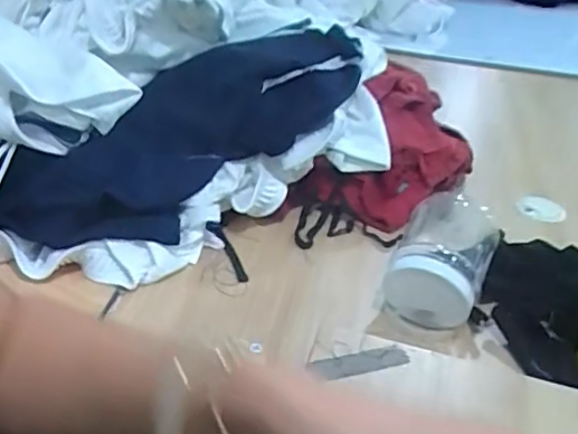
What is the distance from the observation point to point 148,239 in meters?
0.685

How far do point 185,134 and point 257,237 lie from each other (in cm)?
15.5

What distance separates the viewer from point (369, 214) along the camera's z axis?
84.2cm

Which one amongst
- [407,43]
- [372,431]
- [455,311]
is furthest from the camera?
[407,43]

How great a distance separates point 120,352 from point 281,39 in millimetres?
615

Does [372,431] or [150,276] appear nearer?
[372,431]

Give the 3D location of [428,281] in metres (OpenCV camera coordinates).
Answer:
(0.139, 0.064, 0.632)

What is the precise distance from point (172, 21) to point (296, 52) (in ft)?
0.545

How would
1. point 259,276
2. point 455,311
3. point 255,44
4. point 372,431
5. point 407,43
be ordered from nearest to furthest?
point 372,431 → point 455,311 → point 259,276 → point 255,44 → point 407,43

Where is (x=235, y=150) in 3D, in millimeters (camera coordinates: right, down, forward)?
(-66, -82, 773)

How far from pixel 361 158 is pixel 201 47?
244mm

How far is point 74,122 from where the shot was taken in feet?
2.150

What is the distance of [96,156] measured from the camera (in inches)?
26.49

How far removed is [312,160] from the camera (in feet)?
2.606

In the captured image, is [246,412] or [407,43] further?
[407,43]

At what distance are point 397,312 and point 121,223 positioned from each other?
313mm

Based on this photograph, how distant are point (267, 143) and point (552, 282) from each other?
0.361 meters

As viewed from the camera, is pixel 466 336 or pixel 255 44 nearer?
pixel 466 336

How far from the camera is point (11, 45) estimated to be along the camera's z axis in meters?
0.676

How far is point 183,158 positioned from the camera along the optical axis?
731 millimetres

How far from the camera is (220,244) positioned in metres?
0.768

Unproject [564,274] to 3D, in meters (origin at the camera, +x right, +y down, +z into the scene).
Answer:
(0.304, 0.064, 0.707)

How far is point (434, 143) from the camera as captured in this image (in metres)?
0.853
